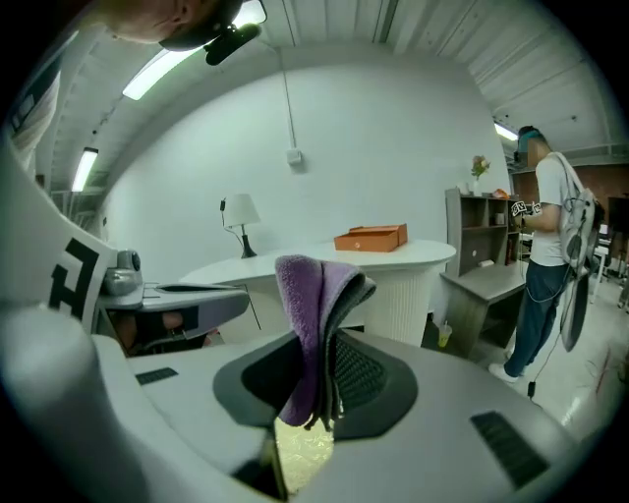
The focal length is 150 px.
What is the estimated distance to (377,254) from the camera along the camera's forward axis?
476 mm

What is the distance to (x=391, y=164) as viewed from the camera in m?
0.801

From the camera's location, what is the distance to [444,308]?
907 millimetres

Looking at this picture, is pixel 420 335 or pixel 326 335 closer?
pixel 326 335

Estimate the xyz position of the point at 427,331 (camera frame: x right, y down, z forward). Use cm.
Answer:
(85.6, 59.9, 91.3)

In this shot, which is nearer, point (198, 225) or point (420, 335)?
point (420, 335)

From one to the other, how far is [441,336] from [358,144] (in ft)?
4.482

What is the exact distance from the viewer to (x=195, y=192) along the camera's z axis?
0.957 m

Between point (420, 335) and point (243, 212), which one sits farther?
point (243, 212)

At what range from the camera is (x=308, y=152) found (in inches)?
32.97

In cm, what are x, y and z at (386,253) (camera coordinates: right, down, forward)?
(23.9, 0.0, 47.4)

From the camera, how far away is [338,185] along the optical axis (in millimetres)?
867

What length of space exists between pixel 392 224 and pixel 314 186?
1.810 feet

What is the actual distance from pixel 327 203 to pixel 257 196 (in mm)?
478

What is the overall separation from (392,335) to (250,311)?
0.580 metres

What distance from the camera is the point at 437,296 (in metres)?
0.953

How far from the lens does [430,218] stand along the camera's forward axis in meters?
0.846

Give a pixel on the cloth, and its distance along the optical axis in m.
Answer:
(306, 295), 0.096 m

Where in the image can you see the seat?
[300,448]
